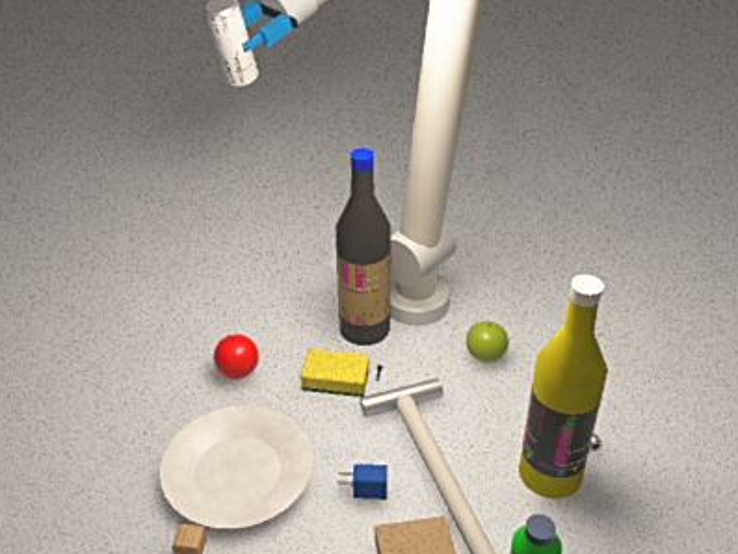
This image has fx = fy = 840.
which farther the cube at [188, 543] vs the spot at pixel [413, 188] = spot at pixel [413, 188]
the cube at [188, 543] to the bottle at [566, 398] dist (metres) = 0.45
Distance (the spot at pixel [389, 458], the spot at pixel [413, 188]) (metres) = 0.35
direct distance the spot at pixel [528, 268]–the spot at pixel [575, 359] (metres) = 0.48
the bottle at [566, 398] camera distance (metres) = 0.91
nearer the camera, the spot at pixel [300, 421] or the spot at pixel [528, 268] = spot at pixel [300, 421]
